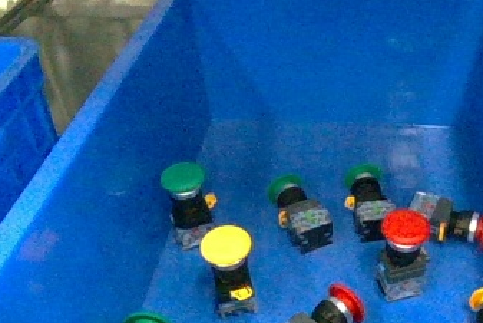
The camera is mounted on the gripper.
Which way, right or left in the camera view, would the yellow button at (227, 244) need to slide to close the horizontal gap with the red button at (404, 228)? Right
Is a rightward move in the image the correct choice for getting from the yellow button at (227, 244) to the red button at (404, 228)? Yes
